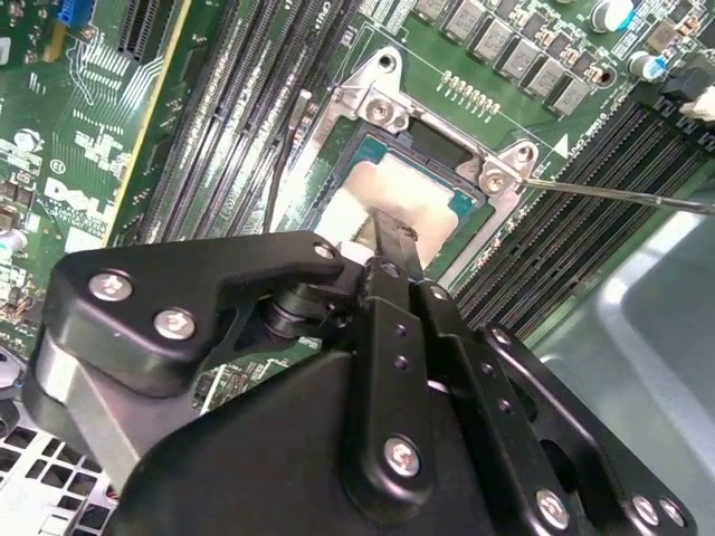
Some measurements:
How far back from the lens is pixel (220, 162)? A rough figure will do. Roughly 15 cm.
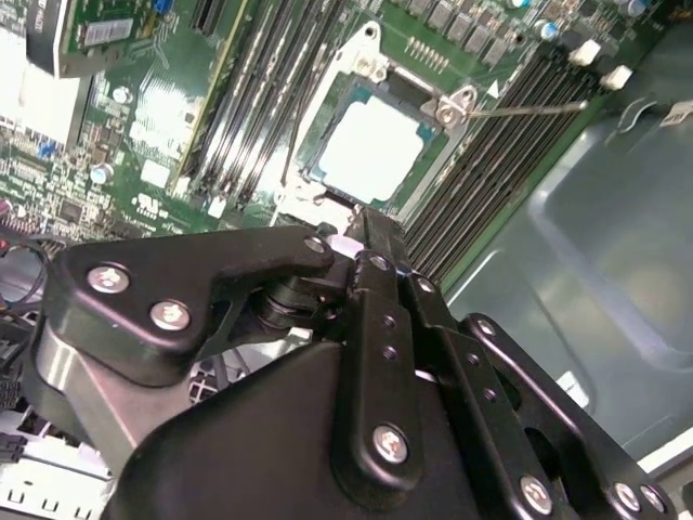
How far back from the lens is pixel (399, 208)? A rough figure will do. Roughly 24 cm.
